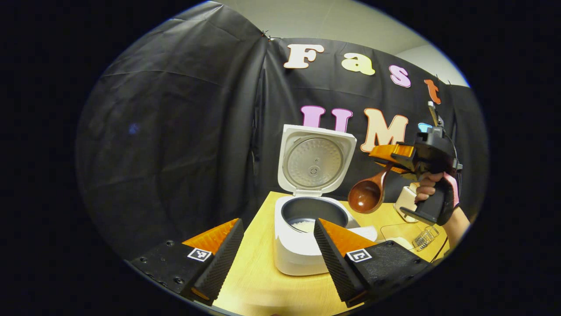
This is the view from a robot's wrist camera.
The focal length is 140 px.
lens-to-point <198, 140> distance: 0.464 m
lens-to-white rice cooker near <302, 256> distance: 0.173 m
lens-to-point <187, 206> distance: 0.432 m
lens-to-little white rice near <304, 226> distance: 0.410 m
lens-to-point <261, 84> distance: 0.733 m
